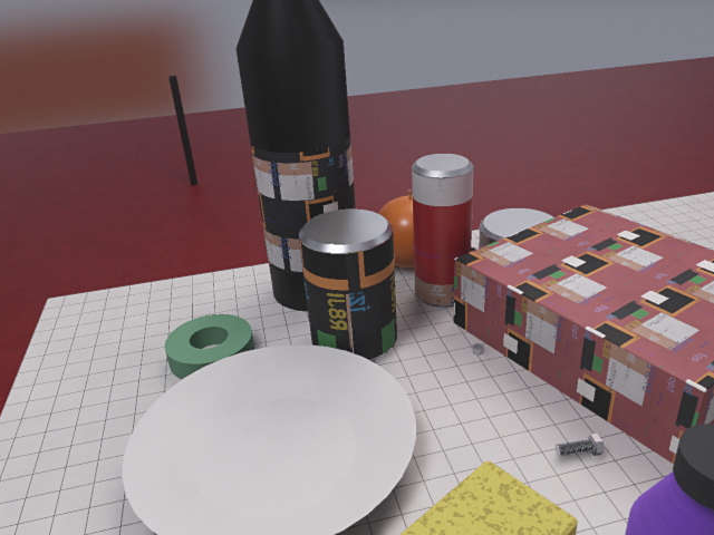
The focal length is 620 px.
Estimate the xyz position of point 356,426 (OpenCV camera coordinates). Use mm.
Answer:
(0, 113, 441)

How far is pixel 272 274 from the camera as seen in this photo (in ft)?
1.945

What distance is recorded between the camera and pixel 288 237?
0.553 m

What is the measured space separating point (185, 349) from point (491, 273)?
0.256 meters

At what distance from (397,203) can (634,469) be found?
0.330m

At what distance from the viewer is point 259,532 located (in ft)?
1.191

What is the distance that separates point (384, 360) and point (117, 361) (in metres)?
0.227

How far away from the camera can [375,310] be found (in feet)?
1.603

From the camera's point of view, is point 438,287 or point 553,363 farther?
point 438,287

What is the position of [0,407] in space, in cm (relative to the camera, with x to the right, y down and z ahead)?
(-103.0, 40.5, 184.5)

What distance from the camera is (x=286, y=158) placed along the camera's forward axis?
51.5 centimetres

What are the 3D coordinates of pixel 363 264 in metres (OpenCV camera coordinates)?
(0.005, -0.002, 0.465)

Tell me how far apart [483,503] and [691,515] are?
0.143 meters

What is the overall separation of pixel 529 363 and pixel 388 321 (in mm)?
116

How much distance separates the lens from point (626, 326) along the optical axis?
0.420 metres

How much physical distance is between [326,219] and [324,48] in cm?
13.2

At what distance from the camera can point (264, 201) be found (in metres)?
0.550

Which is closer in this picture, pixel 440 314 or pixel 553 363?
pixel 553 363

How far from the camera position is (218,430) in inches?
17.69

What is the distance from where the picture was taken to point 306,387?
1.570 feet
